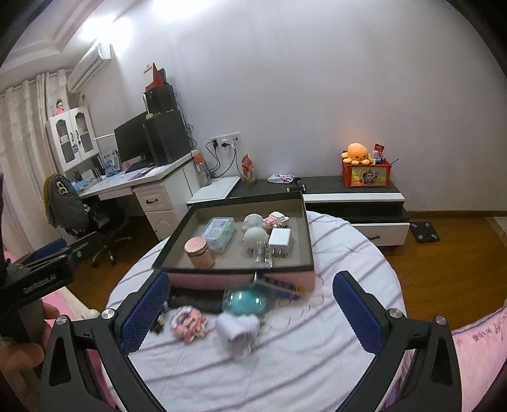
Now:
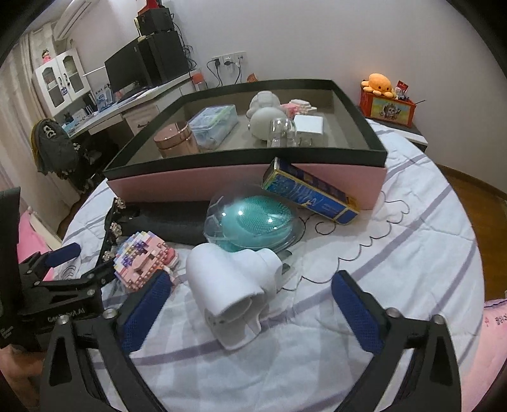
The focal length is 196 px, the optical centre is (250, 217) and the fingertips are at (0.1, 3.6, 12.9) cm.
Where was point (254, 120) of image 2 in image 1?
[246, 238]
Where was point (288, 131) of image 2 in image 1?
[266, 246]
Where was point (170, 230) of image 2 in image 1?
[201, 305]
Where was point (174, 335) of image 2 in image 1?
[207, 357]
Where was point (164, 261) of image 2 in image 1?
[201, 322]
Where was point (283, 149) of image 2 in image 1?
[260, 269]
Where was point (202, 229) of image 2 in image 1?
[220, 306]
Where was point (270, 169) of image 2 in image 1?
[253, 278]
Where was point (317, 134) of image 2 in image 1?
[284, 245]
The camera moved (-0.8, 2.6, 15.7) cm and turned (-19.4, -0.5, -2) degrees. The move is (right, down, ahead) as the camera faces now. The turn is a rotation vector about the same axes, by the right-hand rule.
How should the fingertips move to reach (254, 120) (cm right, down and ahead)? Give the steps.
Same point in image 1: (246, 238)
Lens distortion: too large to triangulate
Depth by eye ≈ 21.1 cm
Right of the camera ≈ 0.6 cm
Down from the camera ≈ -11.4 cm
Offset = (right, down, depth) − fingertips = (0.6, -11.4, 21.1) − (0.1, 3.6, 12.9) = (0.5, -15.0, 8.2) cm
Between the fingers? no
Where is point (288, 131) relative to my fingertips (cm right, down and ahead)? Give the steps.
Same point in image 1: (266, 246)
Lens distortion: too large to triangulate
Depth by eye ≈ 19.3 cm
Right of the camera ≈ 4.1 cm
Down from the camera ≈ -9.1 cm
Offset = (right, down, depth) − fingertips = (4.1, -9.1, 19.3) − (0.1, 3.6, 12.9) = (4.0, -12.7, 6.4) cm
Between the fingers? no
